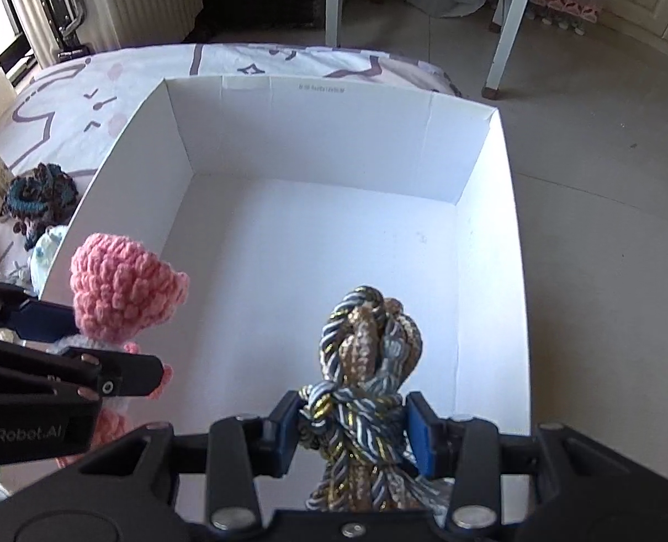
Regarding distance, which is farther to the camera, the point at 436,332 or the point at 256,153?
the point at 256,153

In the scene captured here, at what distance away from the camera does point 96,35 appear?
1.733ft

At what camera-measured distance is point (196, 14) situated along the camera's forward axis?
76.6 cm

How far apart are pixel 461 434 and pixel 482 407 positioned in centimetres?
15.5

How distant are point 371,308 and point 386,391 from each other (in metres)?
0.029

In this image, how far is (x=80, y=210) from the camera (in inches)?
8.59

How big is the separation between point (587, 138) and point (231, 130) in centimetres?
72.6

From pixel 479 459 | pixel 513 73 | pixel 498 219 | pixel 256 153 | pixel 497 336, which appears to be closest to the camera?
pixel 479 459

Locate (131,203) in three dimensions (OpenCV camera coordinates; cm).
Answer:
(-15.2, -5.2, 27.7)

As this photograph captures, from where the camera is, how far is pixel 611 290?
52.2 centimetres

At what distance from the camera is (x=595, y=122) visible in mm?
731

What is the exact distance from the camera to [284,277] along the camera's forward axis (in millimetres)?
329

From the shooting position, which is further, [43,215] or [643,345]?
[643,345]

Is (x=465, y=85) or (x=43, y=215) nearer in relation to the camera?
(x=43, y=215)

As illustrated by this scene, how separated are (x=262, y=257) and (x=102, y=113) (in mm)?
335

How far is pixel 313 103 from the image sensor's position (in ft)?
0.979

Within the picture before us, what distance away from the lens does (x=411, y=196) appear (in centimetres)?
37.2

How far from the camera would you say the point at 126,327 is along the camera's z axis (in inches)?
6.25

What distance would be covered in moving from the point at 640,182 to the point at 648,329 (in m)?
0.342

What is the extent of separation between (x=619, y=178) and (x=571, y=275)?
11.90 inches

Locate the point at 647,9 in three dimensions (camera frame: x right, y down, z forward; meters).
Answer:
(1.111, -0.997, 0.930)

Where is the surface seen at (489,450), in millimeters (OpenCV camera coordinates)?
(32, 37, 74)

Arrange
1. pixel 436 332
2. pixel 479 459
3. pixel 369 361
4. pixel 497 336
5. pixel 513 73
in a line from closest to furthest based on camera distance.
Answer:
pixel 479 459
pixel 369 361
pixel 497 336
pixel 436 332
pixel 513 73
